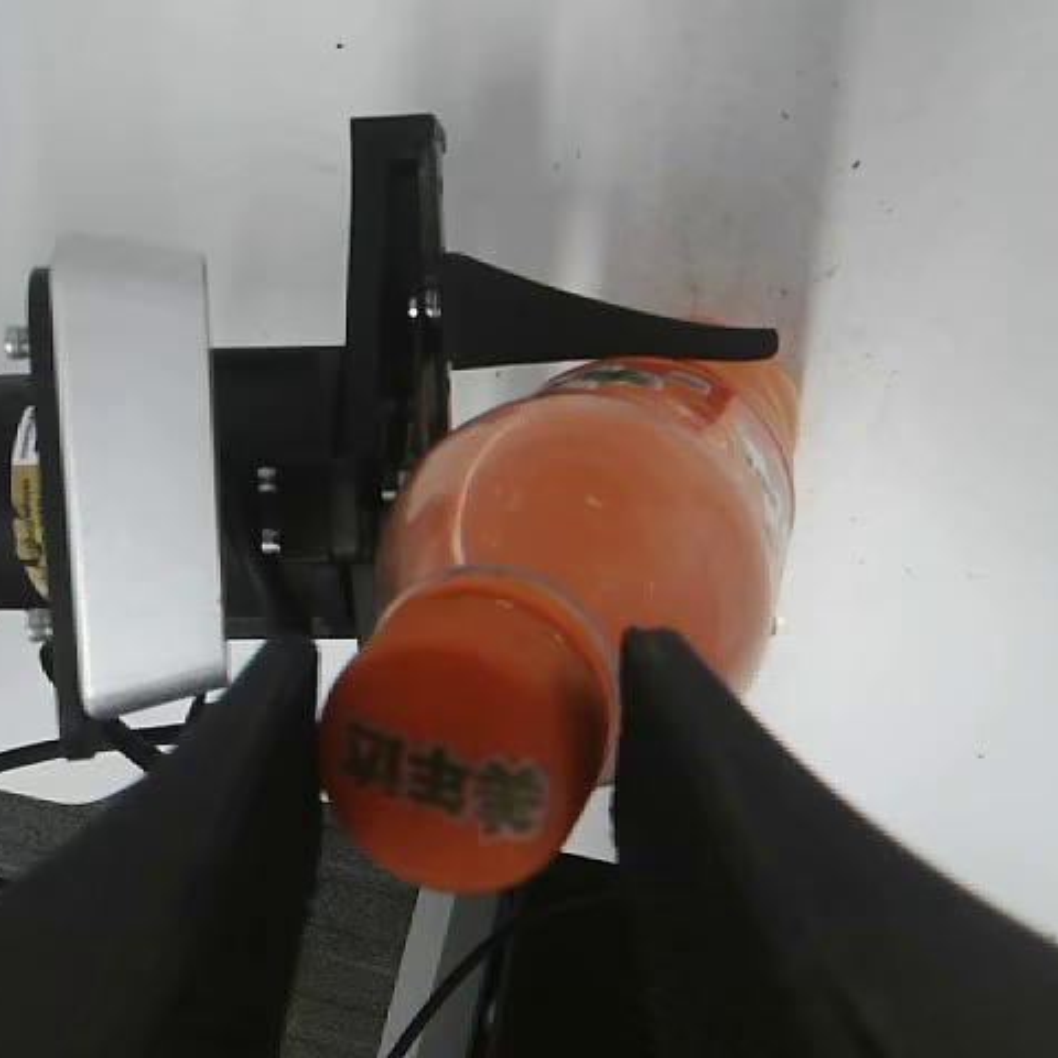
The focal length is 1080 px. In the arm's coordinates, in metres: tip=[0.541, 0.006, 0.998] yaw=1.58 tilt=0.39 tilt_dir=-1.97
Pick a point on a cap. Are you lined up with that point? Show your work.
Cap: pixel (468, 761)
Where the gripper would land: (473, 716)
Offset right in the picture ≈ 0.005 m
Offset up in the picture ≈ 0.003 m
Picture right, in the arm's axes = (cos(yaw), sin(yaw)) = (cos(1.58), sin(1.58)) = (-0.009, 1.000)
Picture up, in the arm's axes = (-sin(yaw), cos(yaw)) = (-1.000, -0.009)
Move = offset right * picture right + offset up * picture up = 0.005 * (-0.009, 1.000) + 0.003 * (-1.000, -0.009) = (-0.003, 0.005) m
New position = tip + move = (0.541, 0.006) + (-0.003, 0.005) = (0.538, 0.011) m
Distance to move = sqrt((-0.003)^2 + 0.005^2) = 0.006 m
Lined up (within 0.02 m)? 0.006 < 0.02, so yes
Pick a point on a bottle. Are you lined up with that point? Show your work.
Bottle: pixel (633, 488)
Where the gripper would land: (473, 716)
Offset right in the picture ≈ 0.011 m
Offset up in the picture ≈ 0.019 m
Picture right, in the arm's axes = (cos(yaw), sin(yaw)) = (cos(1.58), sin(1.58)) = (-0.009, 1.000)
Picture up, in the arm's axes = (-sin(yaw), cos(yaw)) = (-1.000, -0.009)
Move = offset right * picture right + offset up * picture up = 0.011 * (-0.009, 1.000) + 0.019 * (-1.000, -0.009) = (-0.019, 0.011) m
New position = tip + move = (0.541, 0.006) + (-0.019, 0.011) = (0.522, 0.017) m
Distance to move = sqrt((-0.019)^2 + 0.011^2) = 0.022 m
Lined up (within 0.02 m)? 0.022 >= 0.02, so no
